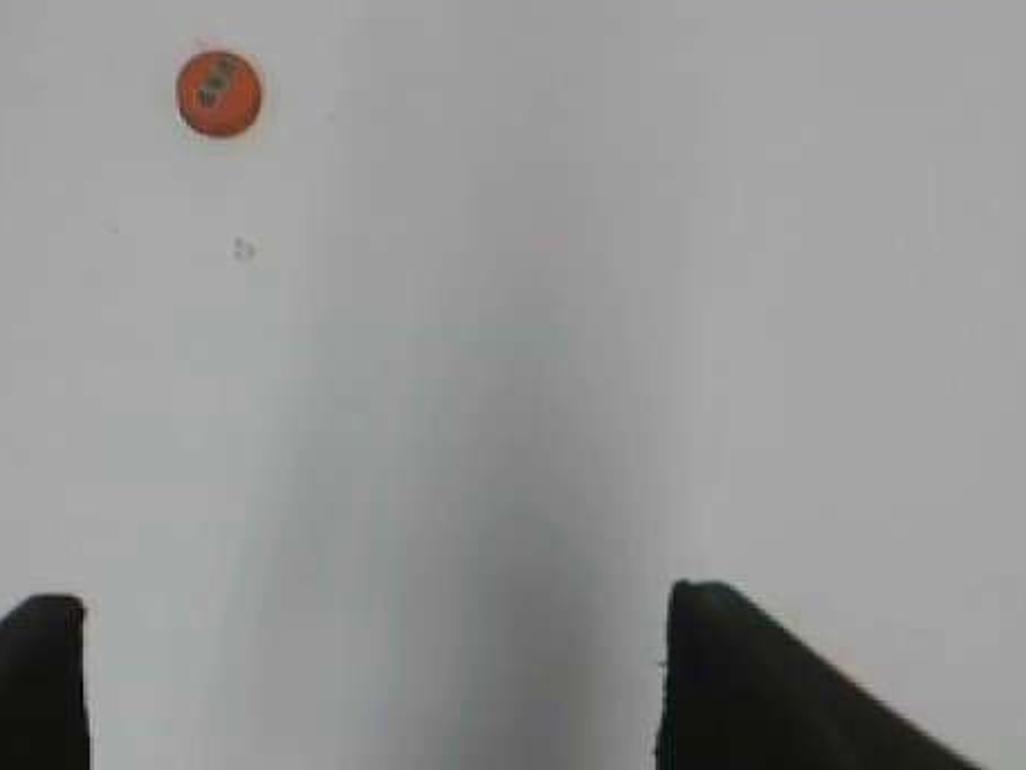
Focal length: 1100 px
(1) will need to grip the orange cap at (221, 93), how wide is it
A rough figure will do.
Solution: 3 cm
